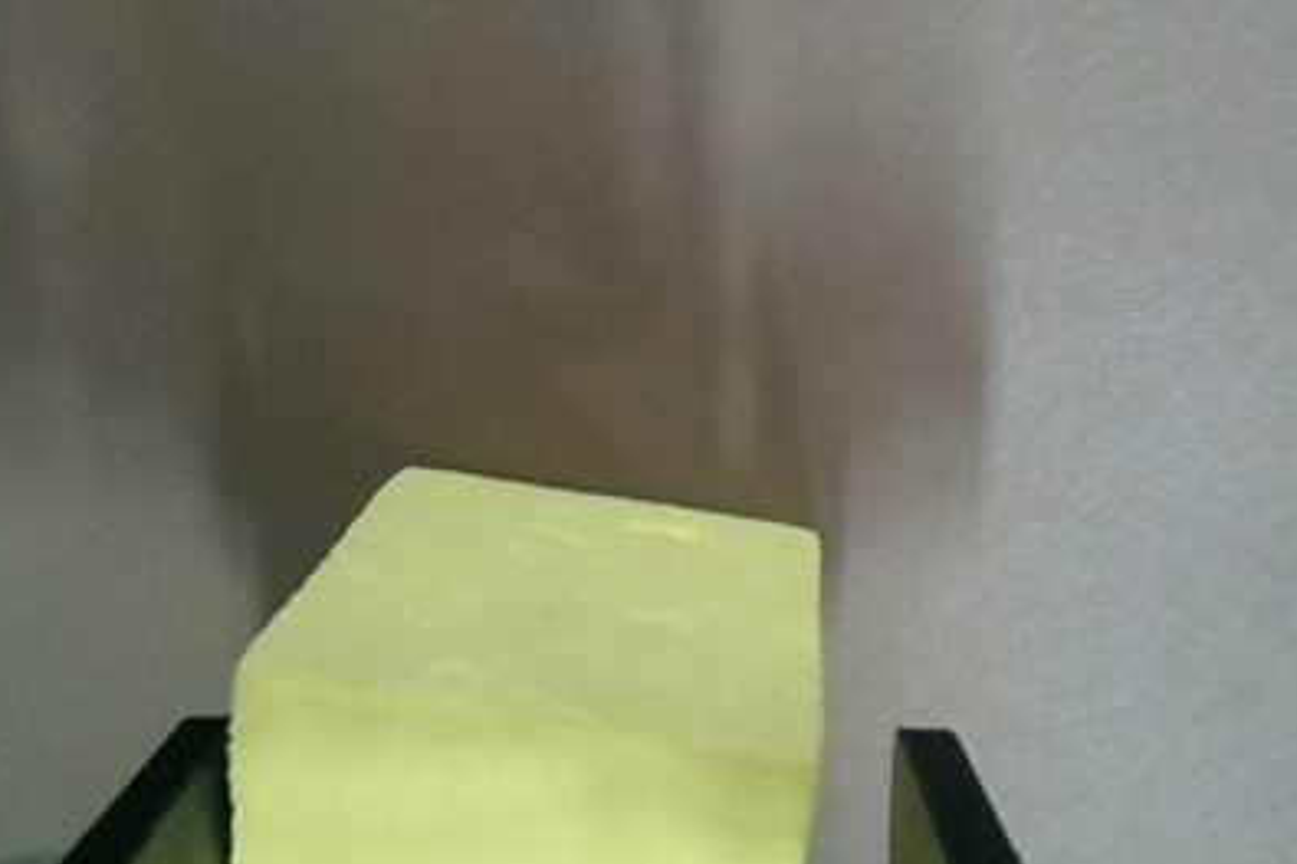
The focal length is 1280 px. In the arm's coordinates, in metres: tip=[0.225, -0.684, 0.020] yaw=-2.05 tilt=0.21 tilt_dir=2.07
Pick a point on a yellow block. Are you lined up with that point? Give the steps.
Yellow block: pixel (530, 826)
Where the gripper would land: (570, 807)
Error right in the image ≈ 0.003 m
Error up in the image ≈ 0.022 m
Image right, in the arm's axes = (cos(yaw), sin(yaw)) = (cos(-2.05), sin(-2.05)) = (-0.461, -0.887)
Image up, in the arm's axes = (-sin(yaw), cos(yaw)) = (0.887, -0.461)
Move = error right · image right + error up · image up = 0.003 · (-0.461, -0.887) + 0.022 · (0.887, -0.461) = (0.018, -0.013) m
Target = tip + move = (0.225, -0.684) + (0.018, -0.013) = (0.243, -0.697) m
Distance to move = √(0.018² + (-0.013)²) = 0.022 m
Lined up (within 0.02 m)? 0.022 ≥ 0.02, so no
